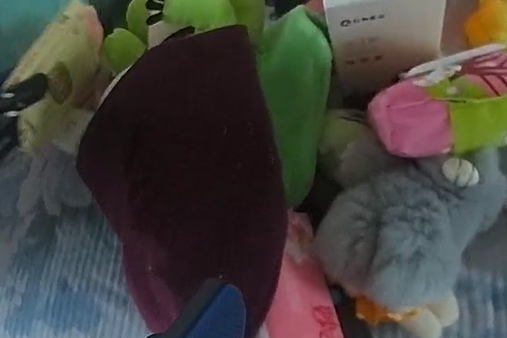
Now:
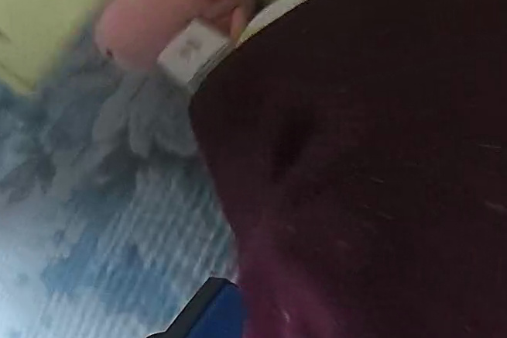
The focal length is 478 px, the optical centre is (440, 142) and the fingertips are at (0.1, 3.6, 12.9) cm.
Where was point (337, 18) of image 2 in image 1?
[136, 83]
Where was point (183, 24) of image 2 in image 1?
[62, 111]
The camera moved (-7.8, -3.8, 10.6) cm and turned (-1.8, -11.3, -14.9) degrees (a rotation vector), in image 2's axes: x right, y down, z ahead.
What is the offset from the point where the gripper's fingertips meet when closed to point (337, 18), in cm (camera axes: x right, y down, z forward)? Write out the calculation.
Same point in image 1: (136, 83)
Lens distortion: too large to triangulate
Estimated depth ≈ 15.7 cm
Right of the camera ≈ -3.5 cm
Down from the camera ≈ -4.2 cm
Offset = (right, down, depth) - fingertips = (-3.5, -4.2, 15.7) - (0.1, 3.6, 12.9) = (-3.6, -7.8, 2.8) cm
If I closed now, would that point be between the fingertips? no
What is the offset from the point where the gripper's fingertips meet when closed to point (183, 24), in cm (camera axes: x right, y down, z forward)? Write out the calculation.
Same point in image 1: (62, 111)
Lens distortion: too large to triangulate
Estimated depth ≈ 26.2 cm
Right of the camera ≈ -16.2 cm
Down from the camera ≈ -7.4 cm
Offset = (right, down, depth) - fingertips = (-16.2, -7.4, 26.2) - (0.1, 3.6, 12.9) = (-16.3, -11.0, 13.3) cm
If I closed now, would that point be between the fingertips? no
